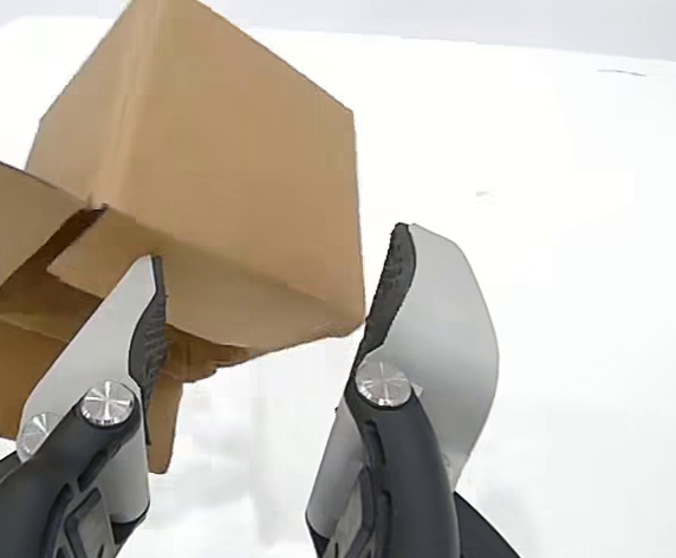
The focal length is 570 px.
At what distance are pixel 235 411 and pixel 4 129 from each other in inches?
14.97

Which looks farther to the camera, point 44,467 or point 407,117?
point 407,117

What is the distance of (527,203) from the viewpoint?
39.9 cm

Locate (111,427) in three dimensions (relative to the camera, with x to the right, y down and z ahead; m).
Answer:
(-0.036, 0.024, 0.083)

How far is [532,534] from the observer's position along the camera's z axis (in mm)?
303

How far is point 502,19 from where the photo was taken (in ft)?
4.639

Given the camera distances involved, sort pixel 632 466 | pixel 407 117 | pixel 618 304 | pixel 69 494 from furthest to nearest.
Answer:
pixel 407 117
pixel 618 304
pixel 632 466
pixel 69 494

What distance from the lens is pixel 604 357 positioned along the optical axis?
34.5cm

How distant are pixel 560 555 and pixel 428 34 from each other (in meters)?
1.332

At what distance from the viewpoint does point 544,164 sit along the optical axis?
41.4 centimetres

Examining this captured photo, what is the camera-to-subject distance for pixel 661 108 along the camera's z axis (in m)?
0.429

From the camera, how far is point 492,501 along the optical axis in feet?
1.022

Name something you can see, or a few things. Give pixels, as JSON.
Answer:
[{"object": "carton", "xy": [203, 140]}]

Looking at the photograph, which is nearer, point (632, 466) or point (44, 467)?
point (44, 467)

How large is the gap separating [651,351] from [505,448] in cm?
9.9

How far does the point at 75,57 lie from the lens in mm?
538

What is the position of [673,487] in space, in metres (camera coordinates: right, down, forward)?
(0.159, 0.103, 0.310)

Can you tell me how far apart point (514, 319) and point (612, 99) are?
0.628 feet
